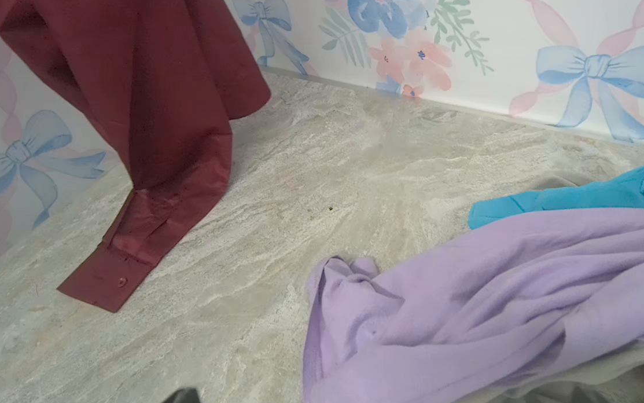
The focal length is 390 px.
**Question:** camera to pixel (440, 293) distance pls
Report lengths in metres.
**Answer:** 0.300

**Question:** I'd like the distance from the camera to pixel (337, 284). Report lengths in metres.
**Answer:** 0.371

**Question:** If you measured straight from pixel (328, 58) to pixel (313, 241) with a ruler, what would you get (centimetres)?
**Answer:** 36.2

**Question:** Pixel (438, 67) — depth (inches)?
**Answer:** 22.1

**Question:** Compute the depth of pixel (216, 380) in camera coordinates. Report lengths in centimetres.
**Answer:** 40.4

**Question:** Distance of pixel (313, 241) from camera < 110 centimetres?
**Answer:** yes

